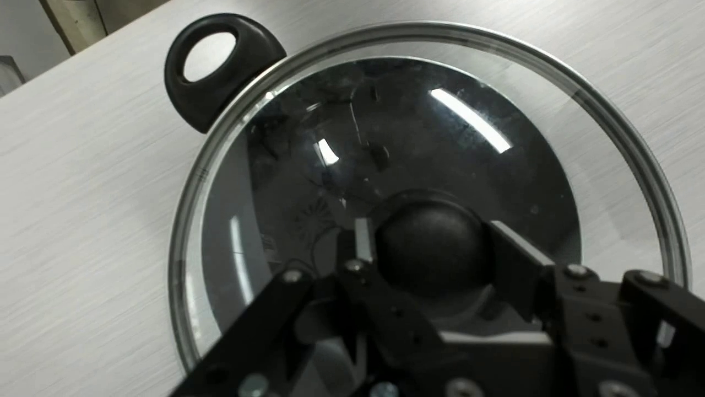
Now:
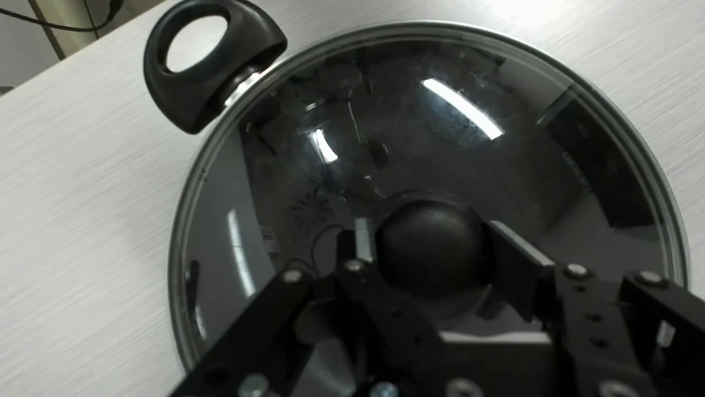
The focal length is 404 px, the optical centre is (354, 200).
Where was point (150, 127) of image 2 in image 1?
[159, 118]
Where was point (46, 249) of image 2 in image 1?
[67, 225]
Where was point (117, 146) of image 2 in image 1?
[129, 134]
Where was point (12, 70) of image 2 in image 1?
[5, 40]
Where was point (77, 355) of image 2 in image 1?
[96, 317]
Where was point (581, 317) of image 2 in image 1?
on the gripper
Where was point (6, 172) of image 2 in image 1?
[28, 154]
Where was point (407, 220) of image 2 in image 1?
moved
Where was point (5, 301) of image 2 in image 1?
[31, 269]
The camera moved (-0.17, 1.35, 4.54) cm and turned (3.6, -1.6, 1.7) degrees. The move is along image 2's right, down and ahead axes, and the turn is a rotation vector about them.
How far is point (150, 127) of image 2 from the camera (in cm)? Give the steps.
In image 1: (159, 118)
Lens distortion: small
Without the rotation = (159, 118) rotated by (-3.6, 1.6, -1.7) degrees = (173, 151)
Parallax in y = 151 − 127 = 24 px
Pixels from centre = 151 − 200 = -49 px
Depth = (focal length × move down − pixels from centre × move ahead) ÷ parallax = (404 × 1.35 − (-49) × 4.54) ÷ 24 = (545.4 − (-222.46)) ÷ 24 = 767.86 ÷ 24 = 32.0 cm
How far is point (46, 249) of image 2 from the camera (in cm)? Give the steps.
In image 1: (67, 225)
Lens distortion: small
Without the rotation = (67, 225) rotated by (-3.6, 1.6, -1.7) degrees = (83, 258)
Parallax in x = 83 − 46 = 37 px
Pixels from centre = 83 − 354 = -271 px
Depth = (focal length × move right − pixels from centre × move ahead) ÷ parallax = (404 × (-0.17) − (-271) × 4.54) ÷ 37 = (-68.68 − (-1230.34)) ÷ 37 = 1161.66 ÷ 37 = 31.4 cm
